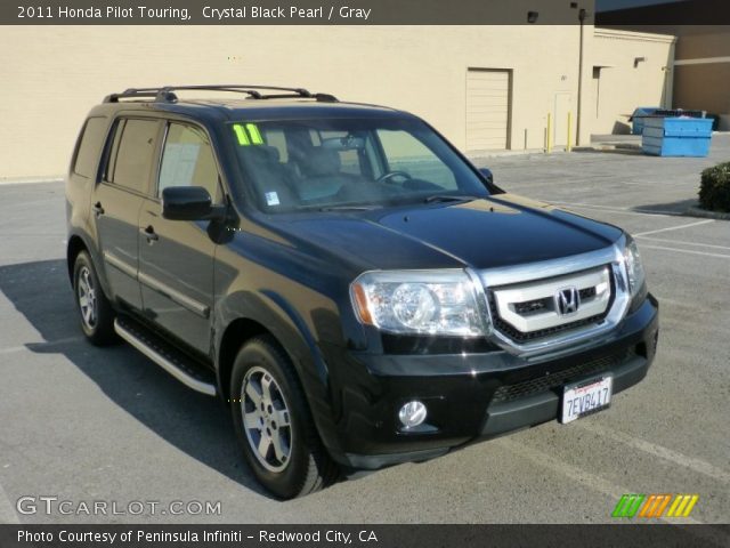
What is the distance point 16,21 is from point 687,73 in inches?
1494

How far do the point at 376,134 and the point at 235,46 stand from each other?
18.6 metres

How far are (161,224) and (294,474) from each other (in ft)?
5.94

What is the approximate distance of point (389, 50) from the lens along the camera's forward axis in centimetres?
2517

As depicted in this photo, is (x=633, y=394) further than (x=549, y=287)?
Yes

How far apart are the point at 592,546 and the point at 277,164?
2.44 meters

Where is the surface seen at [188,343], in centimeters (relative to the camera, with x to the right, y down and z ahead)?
(-99, 39, 423)

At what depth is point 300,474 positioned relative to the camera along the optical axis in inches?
131

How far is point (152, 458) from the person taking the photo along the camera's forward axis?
3.98 metres

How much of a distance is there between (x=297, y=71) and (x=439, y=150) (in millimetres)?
19309

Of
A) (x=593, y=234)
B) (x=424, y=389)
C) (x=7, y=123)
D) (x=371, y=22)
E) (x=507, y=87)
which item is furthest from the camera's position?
(x=507, y=87)

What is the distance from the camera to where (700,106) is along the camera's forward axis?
43594mm

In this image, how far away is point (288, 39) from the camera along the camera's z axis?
75.0ft

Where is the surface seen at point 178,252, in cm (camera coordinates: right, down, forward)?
(-104, -12, 419)

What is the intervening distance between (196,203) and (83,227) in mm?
2378

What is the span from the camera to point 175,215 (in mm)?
3723

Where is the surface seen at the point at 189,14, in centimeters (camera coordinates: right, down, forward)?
(-488, -724, 2094)

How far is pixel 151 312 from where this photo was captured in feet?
15.4

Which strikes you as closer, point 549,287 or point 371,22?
point 549,287

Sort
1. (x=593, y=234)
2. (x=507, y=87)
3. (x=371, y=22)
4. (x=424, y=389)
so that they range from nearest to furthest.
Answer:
(x=424, y=389) → (x=593, y=234) → (x=371, y=22) → (x=507, y=87)

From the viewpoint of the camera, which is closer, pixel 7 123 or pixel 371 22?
pixel 7 123

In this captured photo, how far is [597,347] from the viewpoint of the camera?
3.38 meters

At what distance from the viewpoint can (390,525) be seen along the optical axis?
10.8 ft
